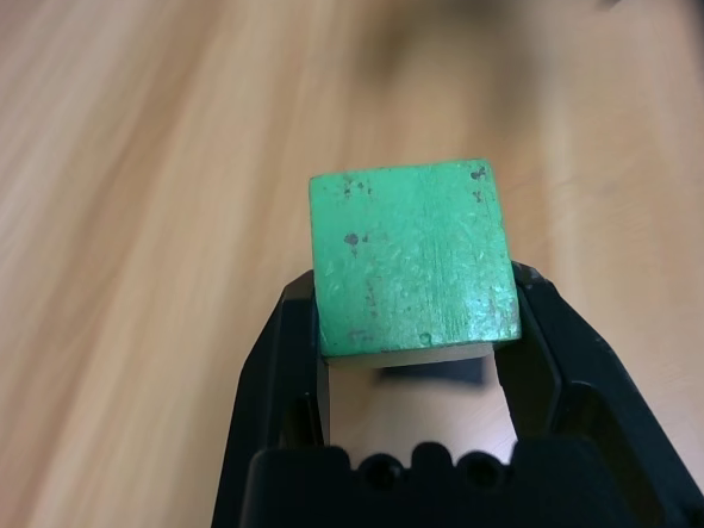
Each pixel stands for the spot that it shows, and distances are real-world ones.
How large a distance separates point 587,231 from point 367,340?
6.95 inches

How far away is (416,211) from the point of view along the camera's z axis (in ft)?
0.36

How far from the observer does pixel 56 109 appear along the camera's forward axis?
0.30m

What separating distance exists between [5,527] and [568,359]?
0.738ft

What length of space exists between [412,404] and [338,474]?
0.14 meters

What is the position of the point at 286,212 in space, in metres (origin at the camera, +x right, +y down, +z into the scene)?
(-0.035, -0.027, 0.252)

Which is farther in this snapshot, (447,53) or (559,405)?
(447,53)

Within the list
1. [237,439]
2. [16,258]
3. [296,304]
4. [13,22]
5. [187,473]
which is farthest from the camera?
[13,22]

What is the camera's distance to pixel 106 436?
20.2cm

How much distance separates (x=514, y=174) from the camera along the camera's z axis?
0.826 feet

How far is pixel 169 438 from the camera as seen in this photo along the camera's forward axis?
0.656 feet

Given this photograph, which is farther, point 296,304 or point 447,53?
point 447,53

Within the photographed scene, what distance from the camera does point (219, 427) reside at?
7.91 inches

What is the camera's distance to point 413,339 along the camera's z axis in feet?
0.33

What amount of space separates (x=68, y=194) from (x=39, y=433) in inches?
5.23

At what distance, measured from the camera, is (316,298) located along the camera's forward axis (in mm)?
106

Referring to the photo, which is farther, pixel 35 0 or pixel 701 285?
pixel 35 0

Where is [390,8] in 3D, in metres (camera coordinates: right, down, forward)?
(0.026, -0.172, 0.316)

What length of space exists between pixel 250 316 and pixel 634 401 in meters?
0.17

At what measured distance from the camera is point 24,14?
336 mm

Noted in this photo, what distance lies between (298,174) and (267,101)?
0.198ft

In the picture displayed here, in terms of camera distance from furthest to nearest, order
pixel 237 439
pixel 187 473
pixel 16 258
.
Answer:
pixel 16 258 → pixel 187 473 → pixel 237 439

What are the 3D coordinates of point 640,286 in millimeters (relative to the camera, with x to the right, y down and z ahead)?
(132, 10, 217)
